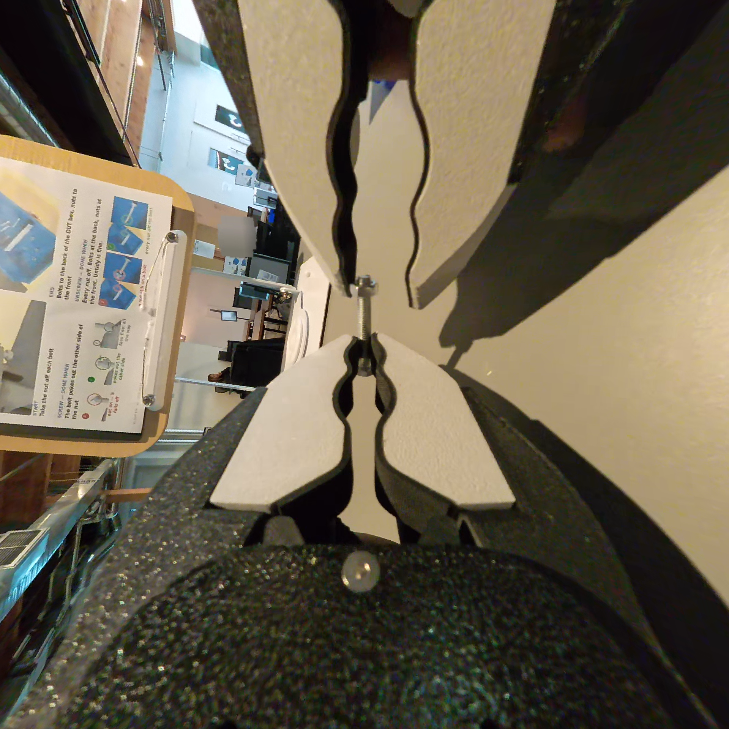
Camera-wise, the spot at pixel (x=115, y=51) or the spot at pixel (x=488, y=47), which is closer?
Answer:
the spot at pixel (x=488, y=47)
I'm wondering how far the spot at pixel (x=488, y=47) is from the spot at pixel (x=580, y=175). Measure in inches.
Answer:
approx. 2.5 inches
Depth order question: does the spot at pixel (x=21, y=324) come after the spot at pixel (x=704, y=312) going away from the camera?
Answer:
yes
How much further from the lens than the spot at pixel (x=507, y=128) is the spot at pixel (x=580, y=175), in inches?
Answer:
approx. 1.3 inches
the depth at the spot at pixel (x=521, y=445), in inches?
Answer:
approx. 3.1 inches
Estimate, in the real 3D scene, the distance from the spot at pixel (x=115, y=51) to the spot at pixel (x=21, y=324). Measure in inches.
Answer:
approx. 305.7 inches
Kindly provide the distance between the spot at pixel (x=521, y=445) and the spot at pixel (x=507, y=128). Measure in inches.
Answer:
approx. 3.0 inches
